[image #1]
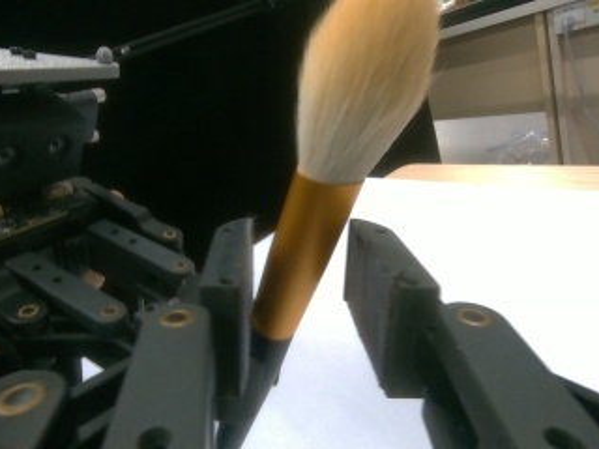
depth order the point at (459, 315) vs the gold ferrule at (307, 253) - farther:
gold ferrule at (307, 253)
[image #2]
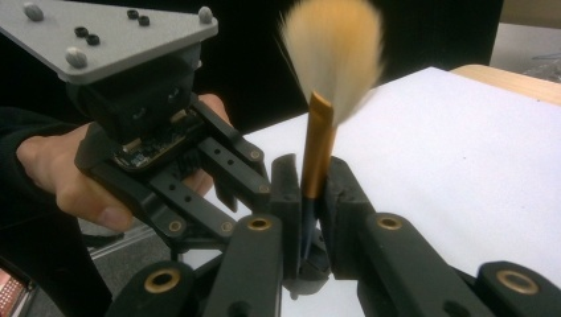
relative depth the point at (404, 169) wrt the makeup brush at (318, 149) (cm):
24
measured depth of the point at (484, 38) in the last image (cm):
113
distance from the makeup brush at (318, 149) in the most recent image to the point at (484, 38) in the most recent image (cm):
139
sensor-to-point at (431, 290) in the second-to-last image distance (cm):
7
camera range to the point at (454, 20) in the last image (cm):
114
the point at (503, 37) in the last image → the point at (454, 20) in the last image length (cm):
131
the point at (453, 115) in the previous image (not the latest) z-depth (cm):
186
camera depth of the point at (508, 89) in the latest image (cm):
45
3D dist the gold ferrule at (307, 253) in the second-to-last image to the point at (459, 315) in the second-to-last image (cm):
3
